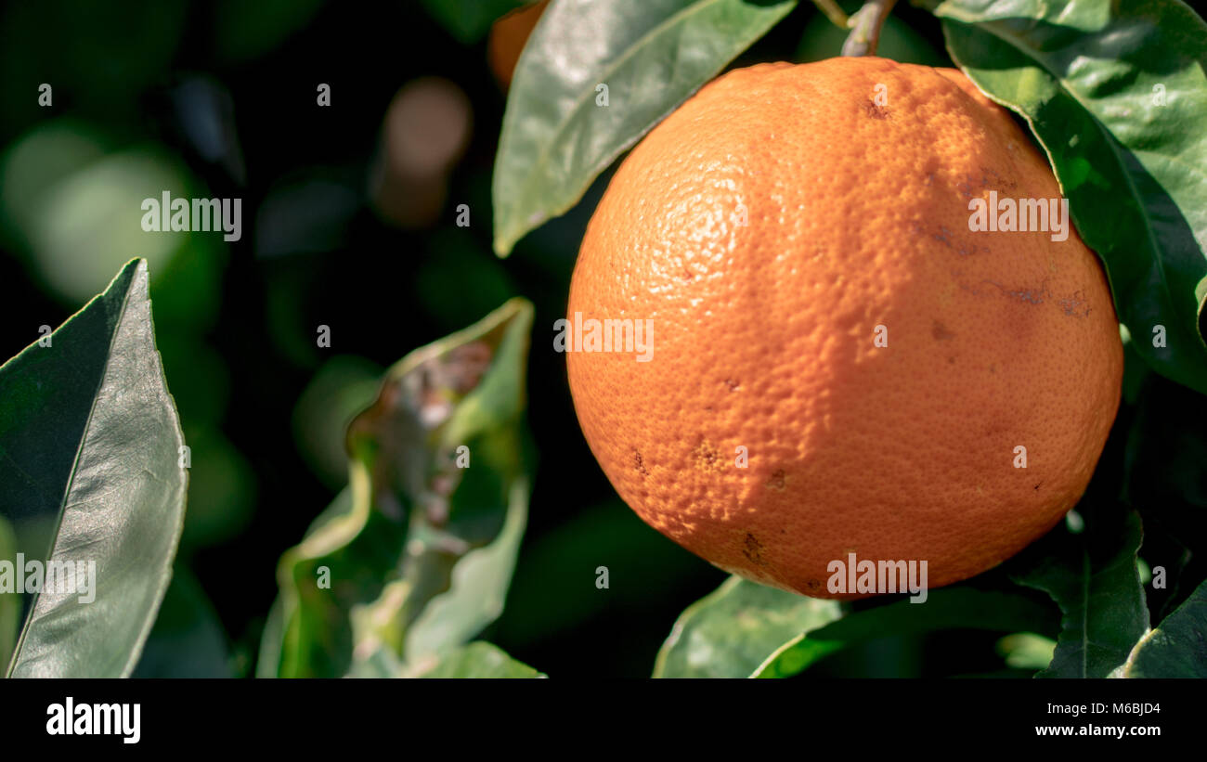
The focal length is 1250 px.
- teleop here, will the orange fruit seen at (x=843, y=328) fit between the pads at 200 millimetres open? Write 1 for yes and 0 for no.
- 1
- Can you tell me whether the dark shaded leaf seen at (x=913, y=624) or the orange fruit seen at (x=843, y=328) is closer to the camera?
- the orange fruit
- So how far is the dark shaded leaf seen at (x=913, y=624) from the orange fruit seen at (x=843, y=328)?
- 0.060 metres
